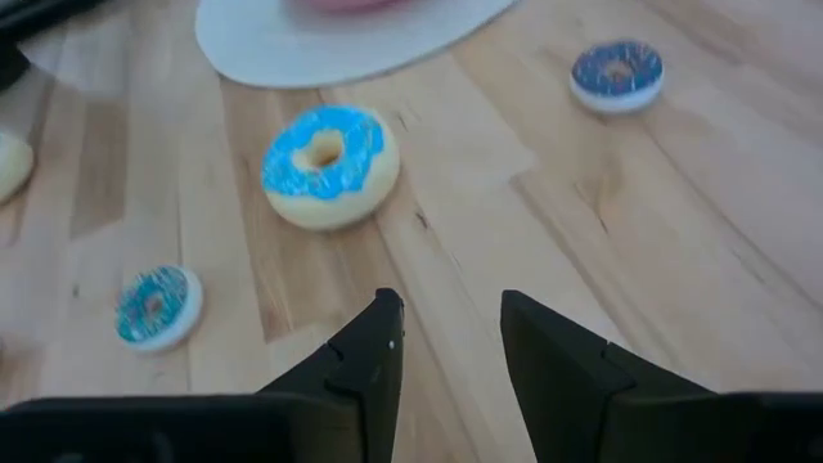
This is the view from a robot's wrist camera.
Input: From the camera's view, does putting your hand on the left side of the blue iced donut at (619, 70) and pushing move the blue iced donut at (619, 70) toward the blue-iced donut at (161, 300)?
Output: no
Input: Suppose the blue-iced donut at (161, 300) was the goal and the gripper had been traveling to the right as the camera sees it. Has it stopped short or overshot?
Output: overshot
Input: To drag a selection box from the center of the blue-iced donut at (161, 300) to the center of the blue iced donut at (619, 70) in top-origin pixel coordinates, would the y displacement be negative or positive?
Output: negative
Input: If the wrist turned the camera away from the blue iced donut at (619, 70), would it be turning right or left?
Output: left
